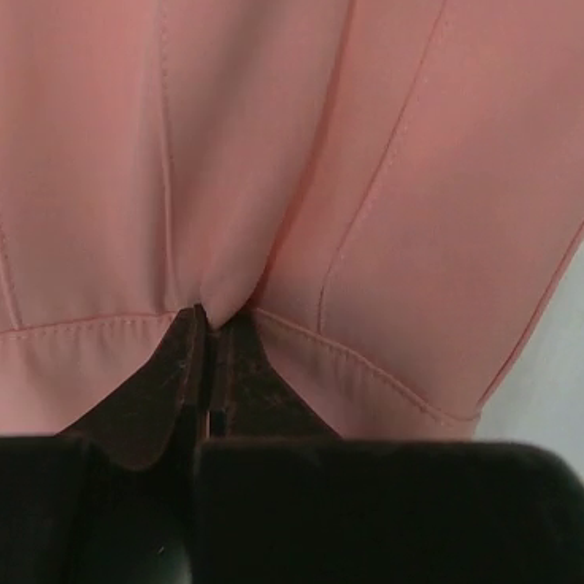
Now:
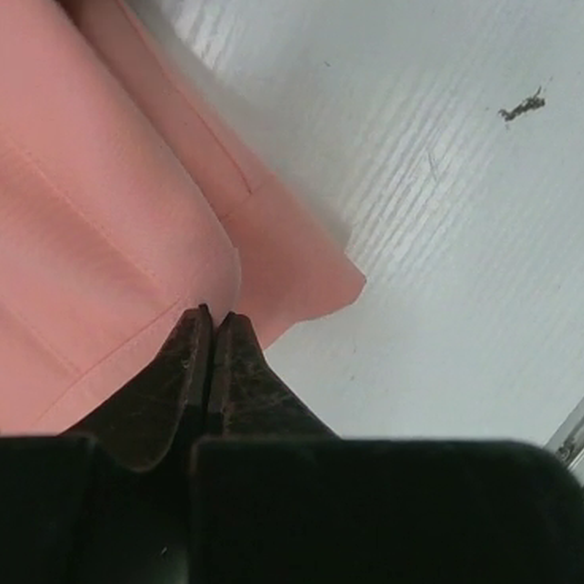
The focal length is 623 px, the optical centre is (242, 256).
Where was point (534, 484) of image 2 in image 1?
on the gripper
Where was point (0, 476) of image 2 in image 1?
on the gripper
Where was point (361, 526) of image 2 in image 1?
on the gripper
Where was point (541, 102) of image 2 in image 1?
out of view
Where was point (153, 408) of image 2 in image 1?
on the gripper
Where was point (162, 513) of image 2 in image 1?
on the gripper
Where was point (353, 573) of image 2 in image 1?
on the gripper
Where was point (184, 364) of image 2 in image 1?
on the gripper
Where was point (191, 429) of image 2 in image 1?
on the gripper
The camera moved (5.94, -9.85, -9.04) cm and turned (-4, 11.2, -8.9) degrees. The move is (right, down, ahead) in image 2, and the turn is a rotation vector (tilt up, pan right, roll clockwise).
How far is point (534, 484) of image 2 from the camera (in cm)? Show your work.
Match in image 1: it moves with the camera, so can't triangulate
Estimated depth ≈ 3.3 cm
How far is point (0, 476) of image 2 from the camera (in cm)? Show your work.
Match in image 1: it moves with the camera, so can't triangulate
Estimated depth ≈ 3.3 cm
